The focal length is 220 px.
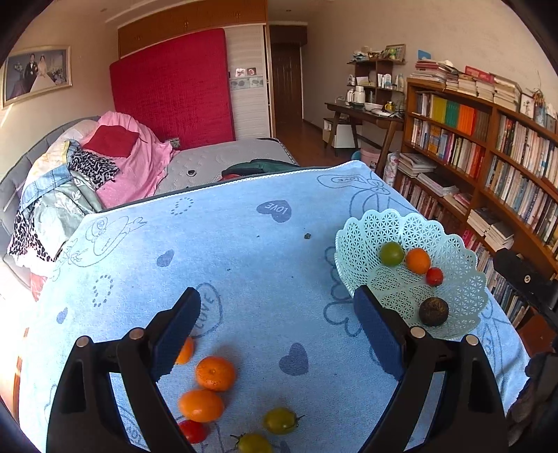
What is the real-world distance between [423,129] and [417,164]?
299 millimetres

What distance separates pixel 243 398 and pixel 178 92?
10.471 ft

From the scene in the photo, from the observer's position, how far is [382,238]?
0.968 ft

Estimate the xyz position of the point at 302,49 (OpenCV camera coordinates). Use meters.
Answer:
(0.609, -4.347, 3.788)

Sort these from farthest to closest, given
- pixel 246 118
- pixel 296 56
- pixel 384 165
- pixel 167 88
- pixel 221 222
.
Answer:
1. pixel 296 56
2. pixel 246 118
3. pixel 167 88
4. pixel 384 165
5. pixel 221 222

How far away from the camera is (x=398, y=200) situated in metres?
0.412

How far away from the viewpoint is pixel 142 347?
0.200 ft

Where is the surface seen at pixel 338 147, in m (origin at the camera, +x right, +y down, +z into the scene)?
(0.831, -1.117, 2.689)

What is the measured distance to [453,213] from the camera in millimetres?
1076

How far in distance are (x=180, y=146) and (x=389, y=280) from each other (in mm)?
3100

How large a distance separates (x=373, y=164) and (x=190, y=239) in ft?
6.743

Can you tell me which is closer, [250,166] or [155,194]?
[250,166]

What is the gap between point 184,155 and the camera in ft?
6.204

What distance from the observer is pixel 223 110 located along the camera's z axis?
2538 mm

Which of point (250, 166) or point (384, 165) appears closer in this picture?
point (250, 166)

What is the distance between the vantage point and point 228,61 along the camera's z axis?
2.346 metres

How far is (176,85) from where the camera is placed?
2.182 m

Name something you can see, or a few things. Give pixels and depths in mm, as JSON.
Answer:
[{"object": "small red tomato", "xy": [434, 276], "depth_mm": 227}, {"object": "counter", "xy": [243, 251], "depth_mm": 324}, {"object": "pale lattice basket", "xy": [453, 251], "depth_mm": 236}, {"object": "dark brown fruit", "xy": [433, 312], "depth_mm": 179}, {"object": "green fruit", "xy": [391, 253], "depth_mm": 262}]
